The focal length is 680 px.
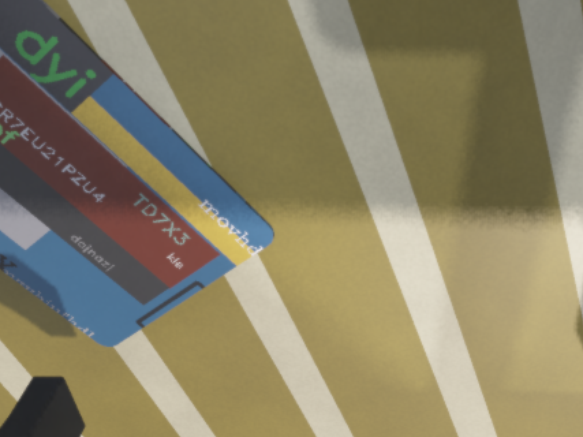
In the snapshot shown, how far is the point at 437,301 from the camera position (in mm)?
136

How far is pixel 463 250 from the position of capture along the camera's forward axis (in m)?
0.128

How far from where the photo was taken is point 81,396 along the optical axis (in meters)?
0.172

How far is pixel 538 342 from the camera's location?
5.38 inches

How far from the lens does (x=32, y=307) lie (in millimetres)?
157

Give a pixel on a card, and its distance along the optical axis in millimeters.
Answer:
[12,127], 131 millimeters

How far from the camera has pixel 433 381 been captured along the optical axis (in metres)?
0.148

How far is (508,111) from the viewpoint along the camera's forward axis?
11.1 cm

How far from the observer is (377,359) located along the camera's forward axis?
14.8cm
